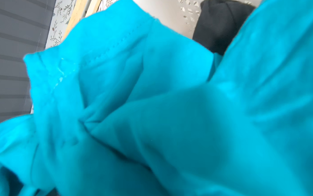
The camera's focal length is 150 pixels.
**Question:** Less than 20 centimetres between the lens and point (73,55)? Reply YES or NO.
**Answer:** YES

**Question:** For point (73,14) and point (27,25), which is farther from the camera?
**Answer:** point (27,25)

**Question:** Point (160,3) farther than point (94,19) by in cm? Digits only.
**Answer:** 7.8

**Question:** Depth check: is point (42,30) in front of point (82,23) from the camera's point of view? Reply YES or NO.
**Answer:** NO

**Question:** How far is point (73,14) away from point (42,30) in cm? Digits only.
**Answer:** 24.6

